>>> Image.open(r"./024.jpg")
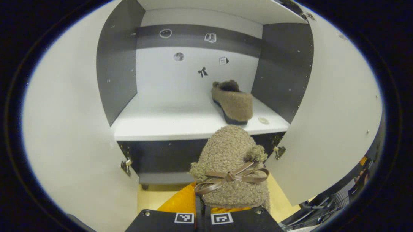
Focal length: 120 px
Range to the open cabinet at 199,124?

It's 10.6 inches away.

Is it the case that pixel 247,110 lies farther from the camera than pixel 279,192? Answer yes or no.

No.

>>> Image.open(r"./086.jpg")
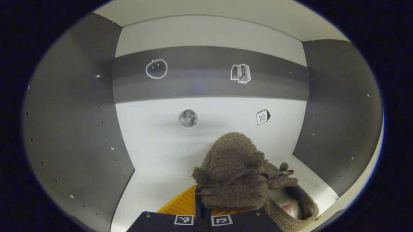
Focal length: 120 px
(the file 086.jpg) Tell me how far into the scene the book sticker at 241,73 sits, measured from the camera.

Depth: 8.9 inches.

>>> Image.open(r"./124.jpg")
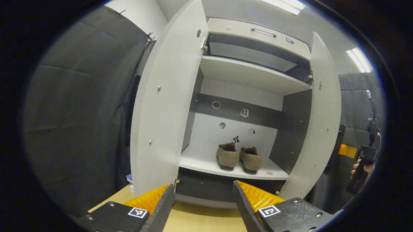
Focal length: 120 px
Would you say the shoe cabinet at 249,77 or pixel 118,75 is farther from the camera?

Pixel 118,75 is further.

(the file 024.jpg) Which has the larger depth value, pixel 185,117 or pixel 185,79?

Pixel 185,79, by depth.

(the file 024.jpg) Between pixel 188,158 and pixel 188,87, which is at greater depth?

Pixel 188,87 is farther.

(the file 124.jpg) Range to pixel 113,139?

Maybe 30.6 inches.

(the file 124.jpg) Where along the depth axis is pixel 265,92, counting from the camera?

Around 26.0 inches.

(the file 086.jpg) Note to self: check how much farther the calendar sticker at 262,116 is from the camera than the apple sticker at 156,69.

Roughly 2.6 inches.

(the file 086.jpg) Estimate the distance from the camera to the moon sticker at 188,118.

It's roughly 9.2 inches from the lens.

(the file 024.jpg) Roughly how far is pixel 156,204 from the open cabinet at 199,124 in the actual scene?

Roughly 15.7 inches in a straight line.

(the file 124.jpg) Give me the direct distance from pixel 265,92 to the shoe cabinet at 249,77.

About 8.2 inches apart.

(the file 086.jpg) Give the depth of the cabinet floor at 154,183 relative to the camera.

It's about 8.5 inches away.

